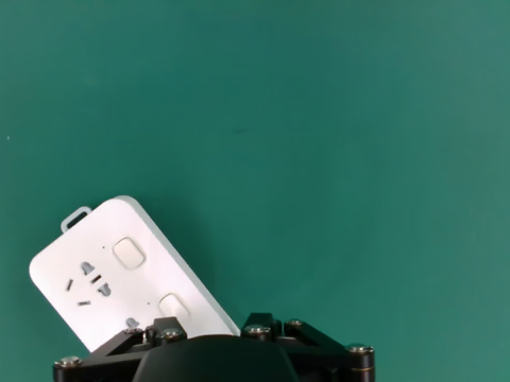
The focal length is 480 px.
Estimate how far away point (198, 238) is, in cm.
30.8
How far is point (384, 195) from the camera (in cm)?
30.6
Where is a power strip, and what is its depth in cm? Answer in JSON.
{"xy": [114, 277], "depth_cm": 28.2}
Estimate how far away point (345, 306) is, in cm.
31.0
